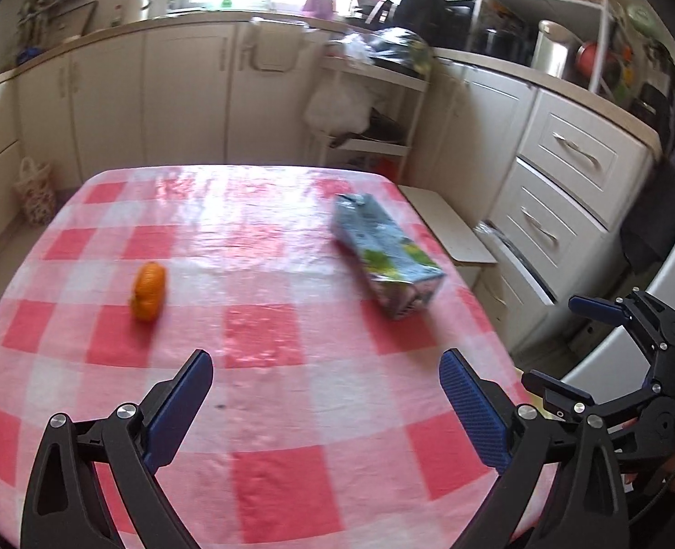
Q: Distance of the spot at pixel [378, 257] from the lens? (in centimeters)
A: About 24 centimeters from the camera.
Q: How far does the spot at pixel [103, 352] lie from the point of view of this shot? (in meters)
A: Close to 0.15 meters.
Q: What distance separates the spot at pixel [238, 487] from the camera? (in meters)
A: 0.11 meters or so.
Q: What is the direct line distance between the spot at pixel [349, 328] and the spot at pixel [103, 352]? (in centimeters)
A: Approximately 19 centimeters.
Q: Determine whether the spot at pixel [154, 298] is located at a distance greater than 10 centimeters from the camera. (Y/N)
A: Y
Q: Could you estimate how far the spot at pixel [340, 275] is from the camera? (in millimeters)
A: Roughly 260 millimeters.
